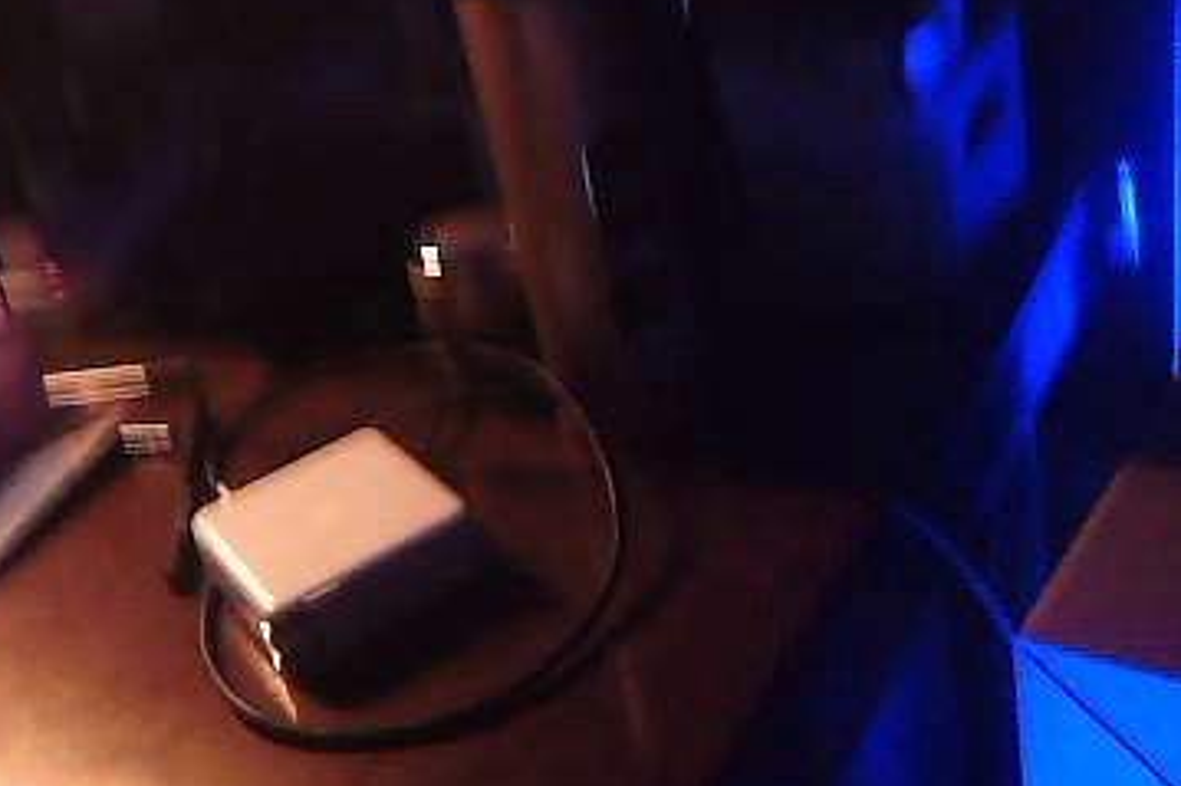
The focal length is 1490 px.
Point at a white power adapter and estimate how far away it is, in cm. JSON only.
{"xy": [347, 537], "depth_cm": 50.2}
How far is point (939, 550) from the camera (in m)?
0.508
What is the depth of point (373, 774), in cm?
44.1
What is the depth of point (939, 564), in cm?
51.9
